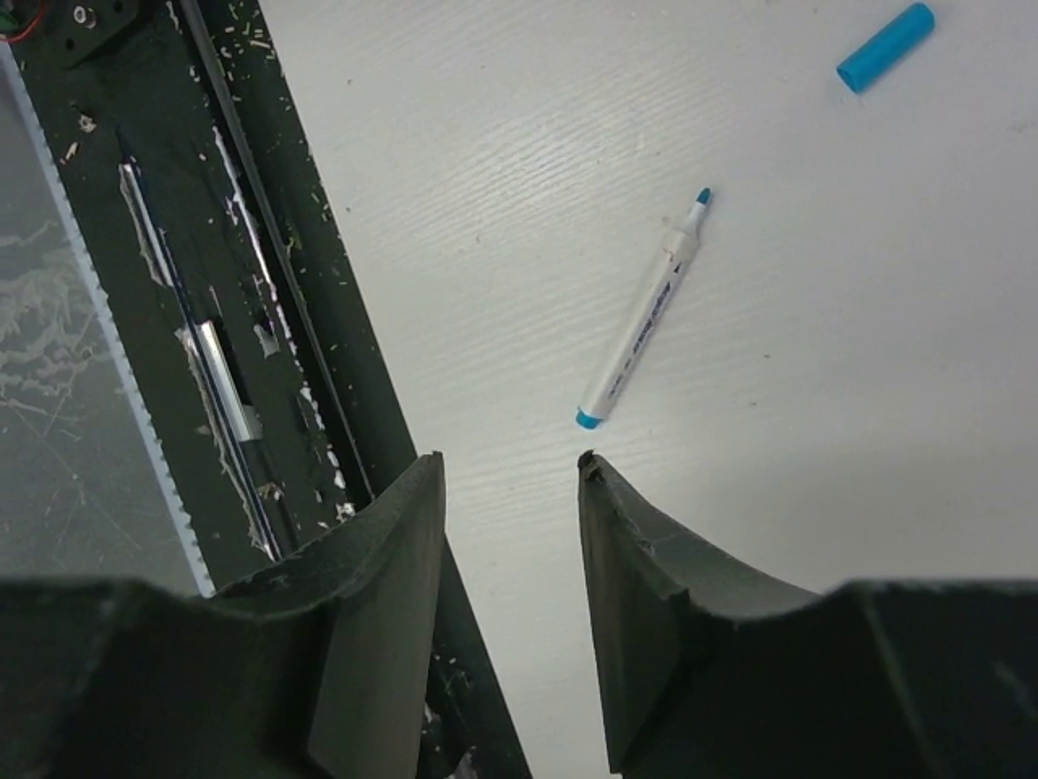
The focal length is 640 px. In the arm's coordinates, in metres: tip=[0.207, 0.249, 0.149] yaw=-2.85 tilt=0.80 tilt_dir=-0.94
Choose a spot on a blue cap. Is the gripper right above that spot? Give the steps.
Blue cap: pixel (913, 25)
Where the gripper would land: (612, 388)
Error right in the picture ~ 0.104 m
Error up in the picture ~ 0.133 m
Picture right, in the arm's axes = (cos(yaw), sin(yaw)) = (cos(-2.85), sin(-2.85)) = (-0.958, -0.287)
Picture up, in the arm's axes = (-sin(yaw), cos(yaw)) = (0.287, -0.958)
Move = error right * picture right + error up * picture up = 0.104 * (-0.958, -0.287) + 0.133 * (0.287, -0.958) = (-0.061, -0.157) m
Goal = tip + move = (0.207, 0.249) + (-0.061, -0.157) = (0.146, 0.092) m
Distance to move = sqrt((-0.061)**2 + (-0.157)**2) = 0.168 m
Lined up (within 0.02 m)? 0.168 >= 0.02, so no
